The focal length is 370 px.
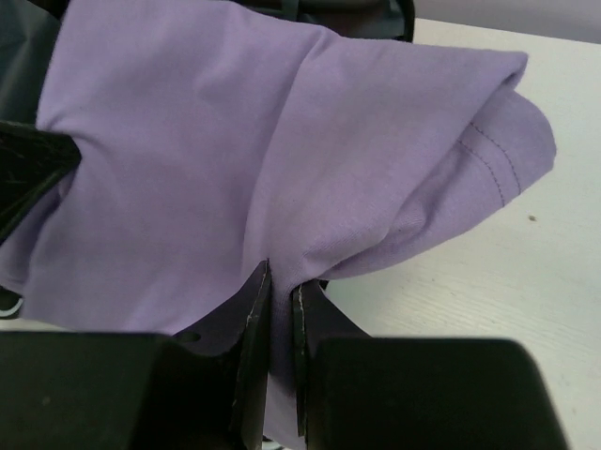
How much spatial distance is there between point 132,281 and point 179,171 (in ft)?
0.19

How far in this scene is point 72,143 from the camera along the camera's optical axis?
0.517 ft

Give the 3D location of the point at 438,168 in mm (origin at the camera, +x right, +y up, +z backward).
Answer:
(48, 22, -129)

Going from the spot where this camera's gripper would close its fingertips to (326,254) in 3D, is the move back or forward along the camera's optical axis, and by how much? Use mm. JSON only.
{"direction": "back", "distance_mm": 27}

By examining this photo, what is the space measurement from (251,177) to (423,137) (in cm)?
7.1

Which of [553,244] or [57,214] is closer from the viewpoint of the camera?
[57,214]

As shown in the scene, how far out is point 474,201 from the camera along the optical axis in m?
0.13

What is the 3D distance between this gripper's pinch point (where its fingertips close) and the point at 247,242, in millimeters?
20

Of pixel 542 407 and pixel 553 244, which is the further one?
pixel 553 244

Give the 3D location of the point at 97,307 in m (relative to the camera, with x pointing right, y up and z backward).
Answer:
(-0.099, -0.038, -0.177)

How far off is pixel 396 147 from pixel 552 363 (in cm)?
33.1

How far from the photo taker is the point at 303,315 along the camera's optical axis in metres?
0.09

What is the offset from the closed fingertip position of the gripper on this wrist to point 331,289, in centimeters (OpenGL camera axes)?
(4.0, -4.6, -24.3)

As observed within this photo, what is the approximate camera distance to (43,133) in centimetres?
14.8

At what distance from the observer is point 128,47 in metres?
0.15

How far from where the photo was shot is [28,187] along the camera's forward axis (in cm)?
14.7

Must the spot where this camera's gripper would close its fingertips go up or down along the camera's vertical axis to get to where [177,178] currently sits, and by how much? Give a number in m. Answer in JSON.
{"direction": "up", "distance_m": 0.039}

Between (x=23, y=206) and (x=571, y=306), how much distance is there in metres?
0.43

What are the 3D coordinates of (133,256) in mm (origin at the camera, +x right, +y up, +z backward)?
(-77, -12, -170)

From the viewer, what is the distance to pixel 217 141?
0.513 ft

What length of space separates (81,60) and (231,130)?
0.07m

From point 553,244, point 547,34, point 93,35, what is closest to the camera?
point 93,35

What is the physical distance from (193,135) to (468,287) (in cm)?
31.6

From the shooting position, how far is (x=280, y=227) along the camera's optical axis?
138mm

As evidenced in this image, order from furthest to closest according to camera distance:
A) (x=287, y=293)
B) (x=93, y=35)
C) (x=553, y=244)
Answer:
(x=553, y=244) → (x=93, y=35) → (x=287, y=293)

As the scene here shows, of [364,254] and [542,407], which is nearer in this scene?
[542,407]

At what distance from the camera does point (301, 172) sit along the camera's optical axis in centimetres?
13.9
